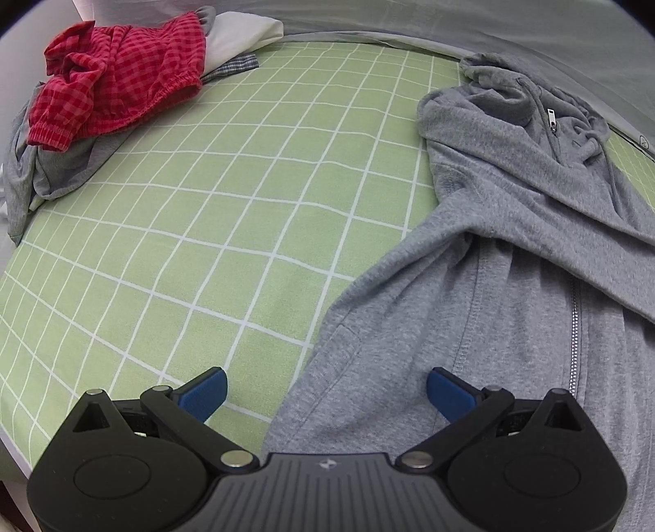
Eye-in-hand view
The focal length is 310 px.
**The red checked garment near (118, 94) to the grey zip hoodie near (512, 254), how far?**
roughly 413 mm

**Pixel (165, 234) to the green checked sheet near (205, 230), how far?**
roughly 35 mm

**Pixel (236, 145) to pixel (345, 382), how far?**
roughly 228 mm

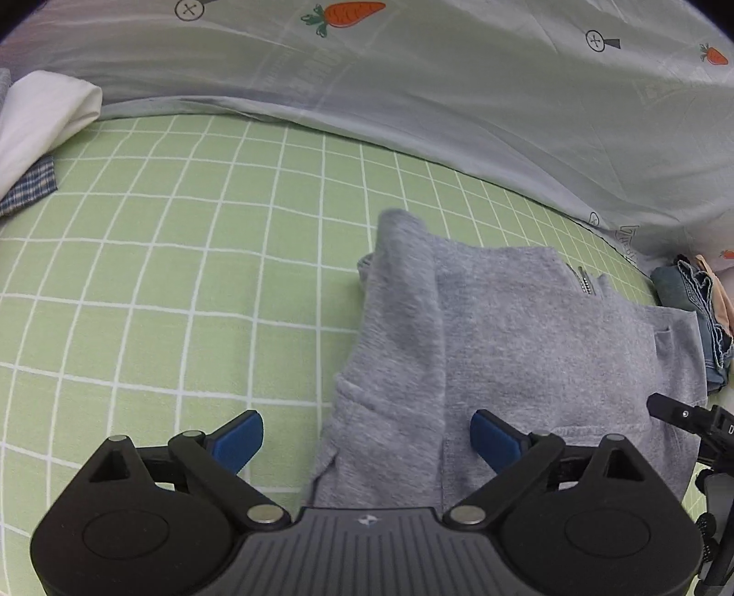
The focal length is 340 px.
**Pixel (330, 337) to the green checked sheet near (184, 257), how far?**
roughly 106 mm

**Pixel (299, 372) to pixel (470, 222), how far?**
roughly 229 mm

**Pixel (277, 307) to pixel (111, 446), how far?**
roughly 133 mm

